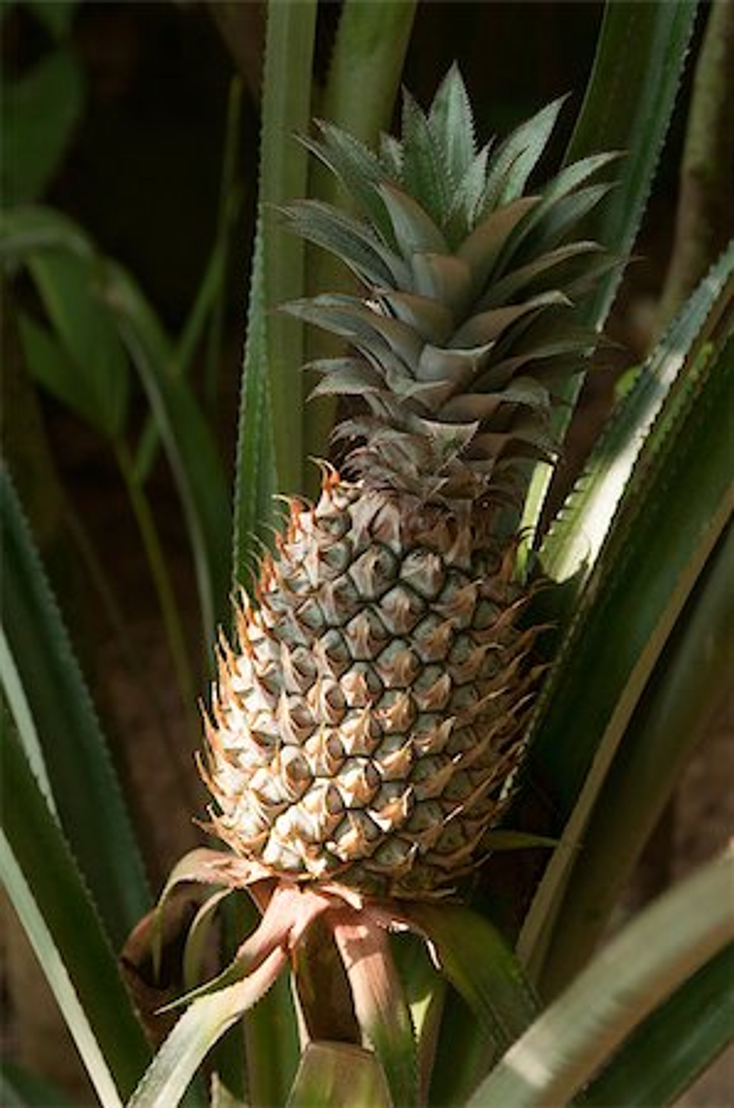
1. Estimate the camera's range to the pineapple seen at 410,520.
101.4 centimeters.
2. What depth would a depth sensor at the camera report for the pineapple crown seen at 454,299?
102.3 centimeters.
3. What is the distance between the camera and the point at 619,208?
111.3 centimeters.
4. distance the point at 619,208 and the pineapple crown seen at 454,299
12.3 centimeters.
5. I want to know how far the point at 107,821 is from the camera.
122.7 centimeters.
